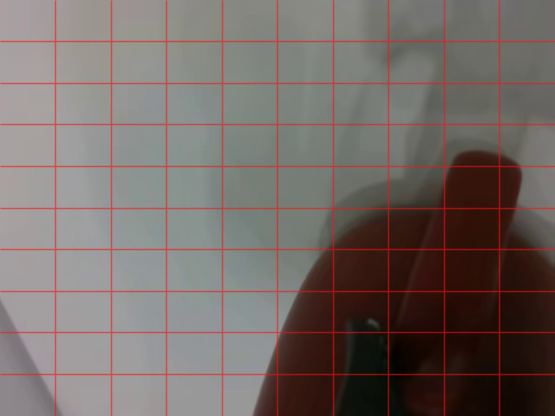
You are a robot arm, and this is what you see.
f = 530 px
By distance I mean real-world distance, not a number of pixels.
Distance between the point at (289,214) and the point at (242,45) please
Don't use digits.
Fifty-nine millimetres.
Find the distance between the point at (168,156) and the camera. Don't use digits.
One hundred eighty millimetres.
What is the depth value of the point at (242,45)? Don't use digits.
One hundred forty-one millimetres.
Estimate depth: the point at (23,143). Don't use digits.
Two hundred seven millimetres.
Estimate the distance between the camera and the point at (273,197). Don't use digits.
One hundred seventy-four millimetres.
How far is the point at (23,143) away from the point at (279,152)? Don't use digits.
One hundred nine millimetres.
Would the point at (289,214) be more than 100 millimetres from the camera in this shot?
Yes.
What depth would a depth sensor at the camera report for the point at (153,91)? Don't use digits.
One hundred sixty-three millimetres.
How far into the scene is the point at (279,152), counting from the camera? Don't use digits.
One hundred sixty millimetres.
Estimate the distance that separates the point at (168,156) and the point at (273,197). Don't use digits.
Thirty-nine millimetres.
